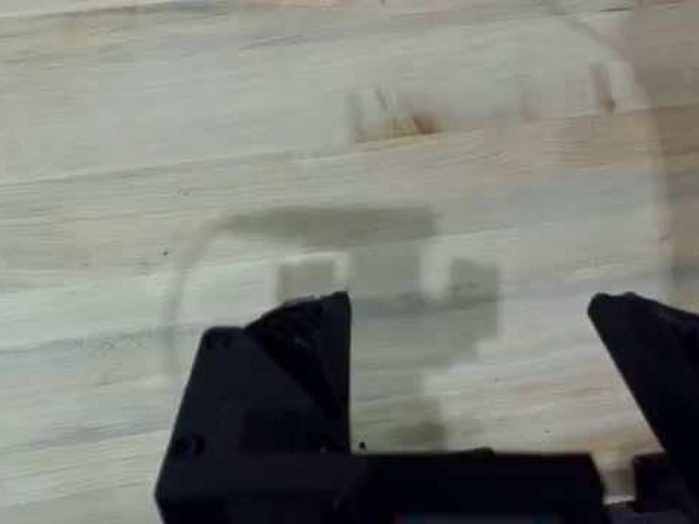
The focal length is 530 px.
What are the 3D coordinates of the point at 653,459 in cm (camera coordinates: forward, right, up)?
(48.4, 27.9, -18.1)

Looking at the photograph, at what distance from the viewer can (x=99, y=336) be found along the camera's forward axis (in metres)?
0.463

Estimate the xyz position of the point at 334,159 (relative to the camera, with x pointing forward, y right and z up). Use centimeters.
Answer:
(46.9, -1.3, 9.1)

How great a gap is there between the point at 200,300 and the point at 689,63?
0.491 m

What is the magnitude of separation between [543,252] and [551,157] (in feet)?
0.281

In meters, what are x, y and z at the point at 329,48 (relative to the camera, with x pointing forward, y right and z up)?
(0.467, -0.017, 0.187)

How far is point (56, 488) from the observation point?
1.522 ft

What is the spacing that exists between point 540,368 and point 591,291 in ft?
0.277

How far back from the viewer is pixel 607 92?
48.1 cm

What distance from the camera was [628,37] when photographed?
48.0cm

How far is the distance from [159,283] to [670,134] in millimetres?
479

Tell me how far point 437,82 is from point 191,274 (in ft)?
0.906

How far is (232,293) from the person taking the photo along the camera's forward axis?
1.535 ft

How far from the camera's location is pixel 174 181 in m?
0.463

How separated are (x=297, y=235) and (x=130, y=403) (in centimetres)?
20.9

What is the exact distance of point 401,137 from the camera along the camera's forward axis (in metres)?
0.472

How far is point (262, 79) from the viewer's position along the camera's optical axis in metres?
0.465

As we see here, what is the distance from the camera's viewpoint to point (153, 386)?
1.530 ft
